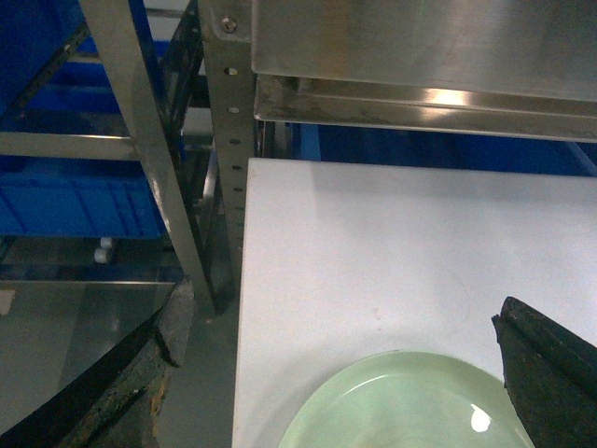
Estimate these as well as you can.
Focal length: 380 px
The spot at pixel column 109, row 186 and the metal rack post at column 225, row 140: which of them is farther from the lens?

the spot at pixel column 109, row 186

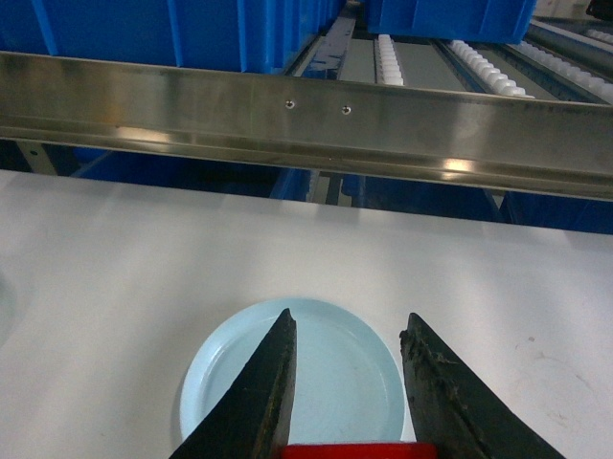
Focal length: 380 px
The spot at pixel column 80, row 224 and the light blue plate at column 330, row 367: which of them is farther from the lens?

the spot at pixel column 80, row 224

